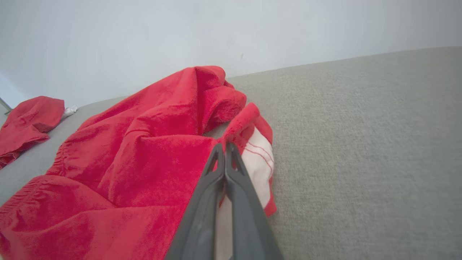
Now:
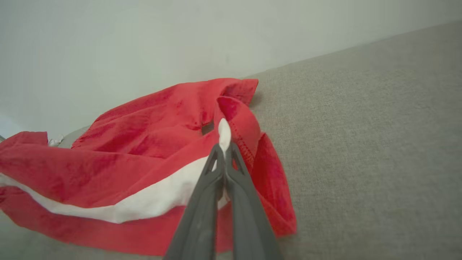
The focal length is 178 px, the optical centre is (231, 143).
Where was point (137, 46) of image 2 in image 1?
[161, 33]
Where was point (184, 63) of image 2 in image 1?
[202, 54]
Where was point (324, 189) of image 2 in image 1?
[323, 143]
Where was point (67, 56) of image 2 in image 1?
[91, 32]
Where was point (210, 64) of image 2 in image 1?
[225, 59]
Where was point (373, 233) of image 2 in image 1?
[354, 167]
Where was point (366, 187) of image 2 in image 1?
[352, 142]
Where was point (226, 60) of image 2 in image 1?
[240, 57]
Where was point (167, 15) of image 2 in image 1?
[194, 9]
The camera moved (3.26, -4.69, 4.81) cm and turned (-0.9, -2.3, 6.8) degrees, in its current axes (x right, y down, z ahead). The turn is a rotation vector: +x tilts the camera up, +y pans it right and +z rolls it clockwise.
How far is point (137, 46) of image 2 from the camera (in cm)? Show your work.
Same point in image 1: (161, 33)
Lens distortion: small
Without the rotation = (161, 33) rotated by (0.9, 2.3, -6.8) degrees = (156, 40)
Disparity in x = 156 - 137 = 19 px
Pixels from centre = 156 - 231 = -75 px
Depth = (focal length * move right - pixels from centre * move ahead) / disparity = (178 * 3.26 - (-75) * 4.81) / 19 = (580.28 - (-360.75)) / 19 = 941.03 / 19 = 49.5 cm
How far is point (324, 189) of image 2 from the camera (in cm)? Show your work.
Same point in image 1: (323, 143)
Lens distortion: small
Without the rotation = (323, 143) rotated by (0.9, 2.3, -6.8) degrees = (331, 129)
Disparity in y = 129 - 189 = -60 px
Pixels from centre = 129 - 143 = -14 px
Depth = (focal length * move down - pixels from centre * move ahead) / disparity = (178 * (-4.69) - (-14) * 4.81) / (-60) = (-834.82 - (-67.34)) / (-60) = -767.48 / (-60) = 12.8 cm
